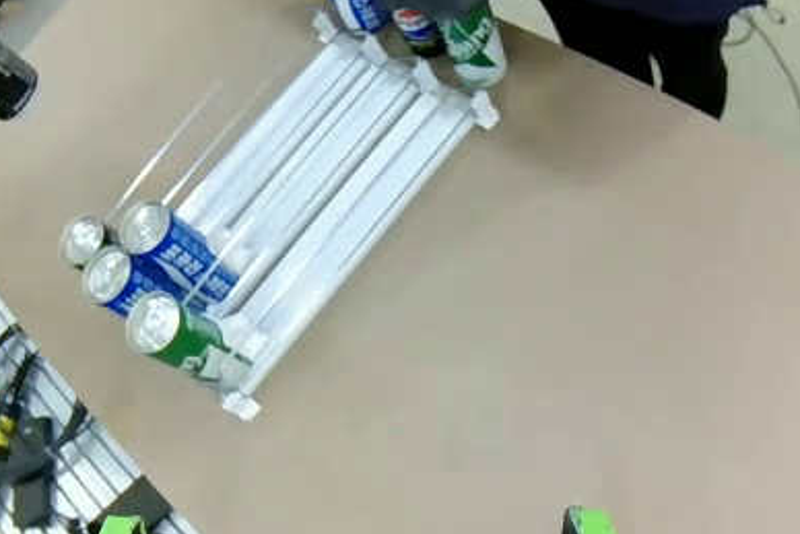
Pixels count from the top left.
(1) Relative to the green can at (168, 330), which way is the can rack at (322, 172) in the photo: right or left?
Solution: right
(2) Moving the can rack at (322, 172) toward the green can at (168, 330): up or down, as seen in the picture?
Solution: down
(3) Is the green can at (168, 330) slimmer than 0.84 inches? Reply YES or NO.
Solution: NO
